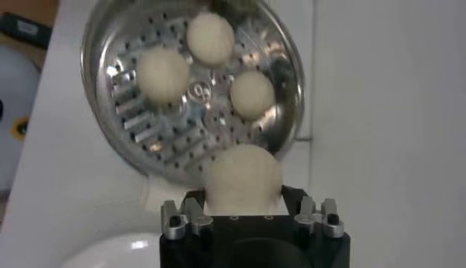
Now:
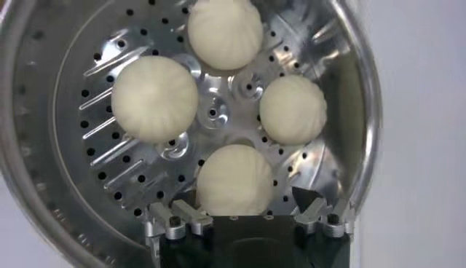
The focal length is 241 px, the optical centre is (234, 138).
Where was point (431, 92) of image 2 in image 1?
[354, 101]
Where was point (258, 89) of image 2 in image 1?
[230, 76]
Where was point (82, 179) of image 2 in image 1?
[111, 119]
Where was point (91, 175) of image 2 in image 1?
[117, 117]
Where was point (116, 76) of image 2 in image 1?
[138, 58]
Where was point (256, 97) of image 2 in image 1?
[228, 82]
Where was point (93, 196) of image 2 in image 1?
[117, 131]
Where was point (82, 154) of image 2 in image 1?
[112, 104]
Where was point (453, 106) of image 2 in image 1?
[367, 111]
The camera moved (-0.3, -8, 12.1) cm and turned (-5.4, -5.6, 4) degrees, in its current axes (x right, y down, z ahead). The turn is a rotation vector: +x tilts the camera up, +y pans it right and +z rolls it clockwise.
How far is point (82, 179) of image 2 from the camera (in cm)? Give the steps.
In image 1: (111, 119)
Lens distortion: small
Without the rotation = (111, 119) rotated by (5.4, 5.6, -4) degrees = (137, 105)
Parallax in y = 105 - 179 = -74 px
Pixels from centre = 105 - 138 = -33 px
Depth = (focal length * move down - pixels from centre * move ahead) / parallax = (241 * (-8) - (-33) * 12.1) / (-74) = (-1928 - (-399.3)) / (-74) = -1528.7 / (-74) = 20.7 cm
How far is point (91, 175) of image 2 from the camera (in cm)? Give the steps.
In image 1: (117, 117)
Lens distortion: small
Without the rotation = (117, 117) rotated by (5.4, 5.6, -4) degrees = (142, 102)
Parallax in y = 102 - 175 = -73 px
Pixels from centre = 102 - 138 = -36 px
Depth = (focal length * move down - pixels from centre * move ahead) / parallax = (241 * (-8) - (-36) * 12.1) / (-73) = (-1928 - (-435.6)) / (-73) = -1492.4 / (-73) = 20.4 cm
